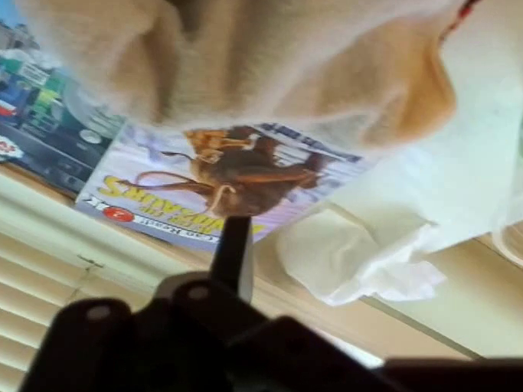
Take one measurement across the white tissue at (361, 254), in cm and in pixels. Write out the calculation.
Physical size: about 14.3 cm
Edges: (279, 260), (425, 251)
Size in the image = sqrt((425 - 279)^2 + (260 - 251)^2) = 146 px
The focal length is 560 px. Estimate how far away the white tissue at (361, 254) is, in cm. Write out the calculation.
Depth = focal length * physical size / size in the image = 560 * 14.3 / 146 = 54.8 cm
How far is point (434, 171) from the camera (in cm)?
44.6
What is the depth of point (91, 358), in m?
0.094
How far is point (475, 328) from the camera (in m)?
0.672
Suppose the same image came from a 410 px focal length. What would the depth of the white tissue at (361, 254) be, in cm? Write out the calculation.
Depth = focal length * physical size / size in the image = 410 * 14.3 / 146 = 40.2 cm
